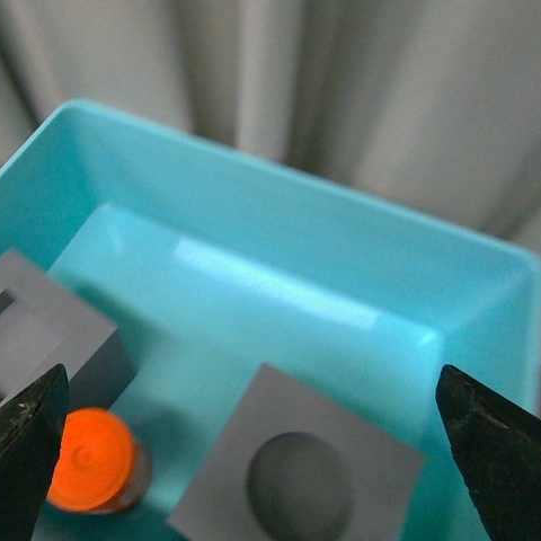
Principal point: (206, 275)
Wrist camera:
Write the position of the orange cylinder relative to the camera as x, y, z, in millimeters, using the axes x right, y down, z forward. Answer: (-49, 93, 209)
